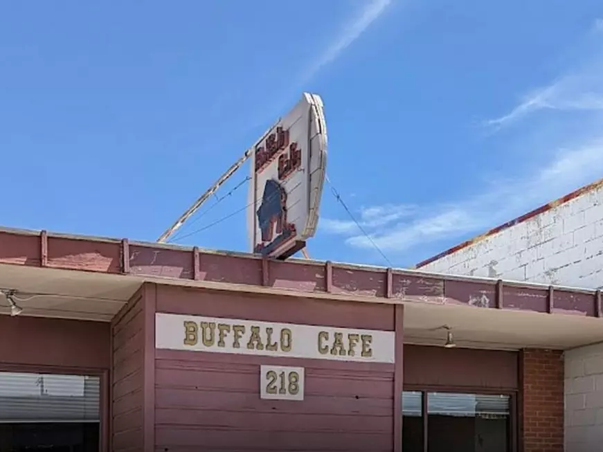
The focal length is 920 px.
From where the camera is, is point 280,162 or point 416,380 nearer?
point 280,162

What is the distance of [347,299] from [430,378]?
3.37m

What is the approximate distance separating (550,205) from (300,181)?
6.36 m

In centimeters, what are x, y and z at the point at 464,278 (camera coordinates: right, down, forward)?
(158, 51, 890)

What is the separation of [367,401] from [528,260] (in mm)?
5471

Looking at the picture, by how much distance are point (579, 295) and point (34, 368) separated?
564cm

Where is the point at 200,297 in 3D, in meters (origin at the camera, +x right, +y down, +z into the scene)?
(-0.89, 0.63, 8.13)

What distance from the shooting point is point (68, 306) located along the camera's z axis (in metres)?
9.02

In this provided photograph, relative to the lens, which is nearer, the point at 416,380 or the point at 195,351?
the point at 195,351

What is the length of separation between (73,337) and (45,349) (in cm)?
31

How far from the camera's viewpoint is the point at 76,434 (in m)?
9.66

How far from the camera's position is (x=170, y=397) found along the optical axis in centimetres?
793

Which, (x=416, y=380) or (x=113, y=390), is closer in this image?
(x=113, y=390)

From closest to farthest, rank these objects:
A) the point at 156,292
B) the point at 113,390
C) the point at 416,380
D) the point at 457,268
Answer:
the point at 156,292
the point at 113,390
the point at 416,380
the point at 457,268

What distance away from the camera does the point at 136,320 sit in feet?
27.2

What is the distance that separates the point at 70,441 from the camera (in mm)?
9639

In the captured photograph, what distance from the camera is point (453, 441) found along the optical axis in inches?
463

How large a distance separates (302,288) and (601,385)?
482 centimetres

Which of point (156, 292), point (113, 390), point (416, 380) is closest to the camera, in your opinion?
point (156, 292)

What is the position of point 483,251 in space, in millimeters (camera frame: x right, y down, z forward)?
(2887, 406, 14630)

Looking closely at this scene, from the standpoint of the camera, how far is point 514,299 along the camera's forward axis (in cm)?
914

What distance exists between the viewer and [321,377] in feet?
28.1

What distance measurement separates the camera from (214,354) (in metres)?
8.15
